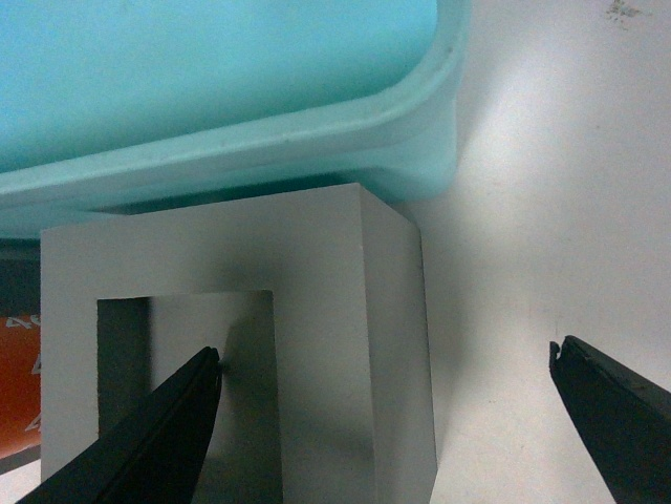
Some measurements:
Q: Of the two, the spot at pixel x=553, y=79 and the spot at pixel x=129, y=309, which is closest to the camera?
A: spot at pixel x=129, y=309
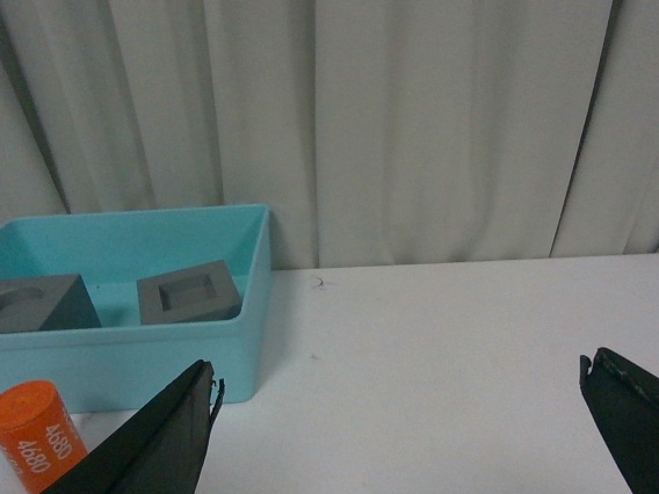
Q: Of the two, the spot at pixel x=580, y=81 and the spot at pixel x=361, y=423, which is closest to the camera?
A: spot at pixel x=361, y=423
